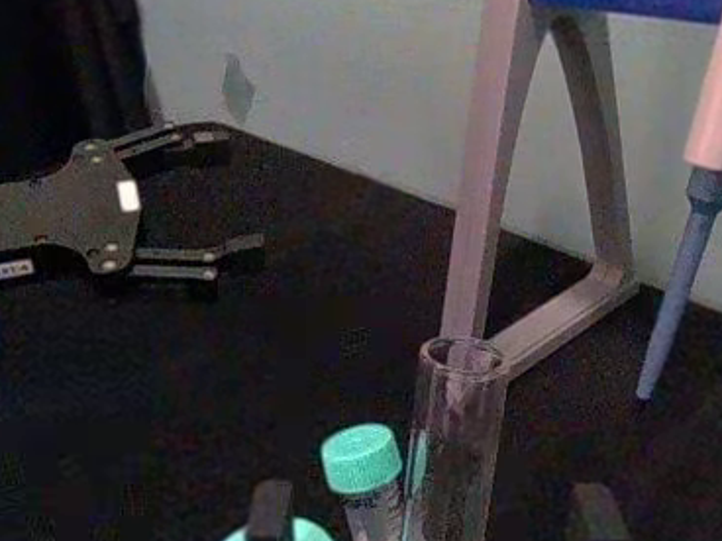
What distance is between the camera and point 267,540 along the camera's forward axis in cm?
14.7

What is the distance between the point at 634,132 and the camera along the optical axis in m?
0.466

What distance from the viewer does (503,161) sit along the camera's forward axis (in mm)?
359

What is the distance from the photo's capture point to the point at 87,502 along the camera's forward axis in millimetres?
374

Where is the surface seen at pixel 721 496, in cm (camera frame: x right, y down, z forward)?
(16.2, 10.2, 34.0)

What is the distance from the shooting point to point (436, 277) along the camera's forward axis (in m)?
0.533

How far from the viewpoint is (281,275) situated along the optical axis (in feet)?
1.820

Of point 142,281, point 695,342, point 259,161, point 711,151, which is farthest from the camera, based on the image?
point 259,161

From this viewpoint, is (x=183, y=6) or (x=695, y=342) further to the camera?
(x=183, y=6)

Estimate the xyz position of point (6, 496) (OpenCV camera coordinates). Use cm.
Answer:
(-17.3, 11.1, 38.5)

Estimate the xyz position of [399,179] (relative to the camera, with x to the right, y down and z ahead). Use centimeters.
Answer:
(3.4, -8.0, 67.4)

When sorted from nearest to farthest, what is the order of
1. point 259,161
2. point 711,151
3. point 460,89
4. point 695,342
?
point 711,151, point 695,342, point 460,89, point 259,161

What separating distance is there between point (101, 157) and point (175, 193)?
334 mm

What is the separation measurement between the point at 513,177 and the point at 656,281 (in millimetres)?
132

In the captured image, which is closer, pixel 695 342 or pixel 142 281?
pixel 142 281

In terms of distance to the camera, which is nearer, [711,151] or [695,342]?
[711,151]

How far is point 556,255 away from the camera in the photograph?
54.5cm

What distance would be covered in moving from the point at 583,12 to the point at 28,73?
76.4 centimetres

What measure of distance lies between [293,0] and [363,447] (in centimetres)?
55.0

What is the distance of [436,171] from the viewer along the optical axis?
2.067ft

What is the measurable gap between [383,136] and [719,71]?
0.434 meters

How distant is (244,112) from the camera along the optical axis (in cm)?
83.4

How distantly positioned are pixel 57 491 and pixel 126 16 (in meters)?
0.682
